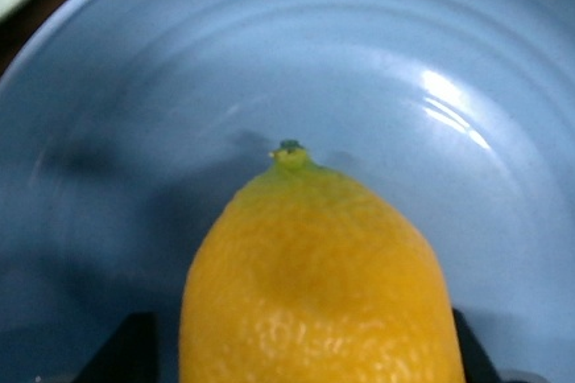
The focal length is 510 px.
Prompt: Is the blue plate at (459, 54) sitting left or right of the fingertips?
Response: right

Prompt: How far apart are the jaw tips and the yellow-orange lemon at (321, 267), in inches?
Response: 3.3in

